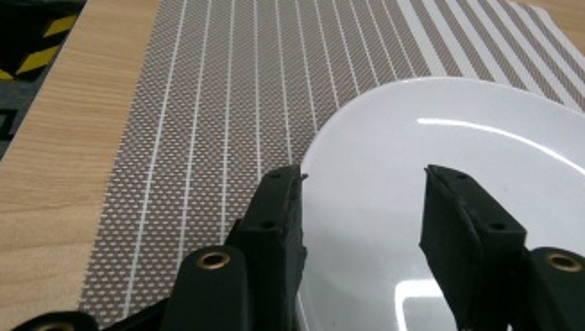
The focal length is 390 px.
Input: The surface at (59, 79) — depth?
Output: around 167 millimeters
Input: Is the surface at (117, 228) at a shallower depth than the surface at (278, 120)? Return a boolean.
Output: true
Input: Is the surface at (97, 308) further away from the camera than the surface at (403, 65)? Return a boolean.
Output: false
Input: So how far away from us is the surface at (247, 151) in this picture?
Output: around 159 millimeters
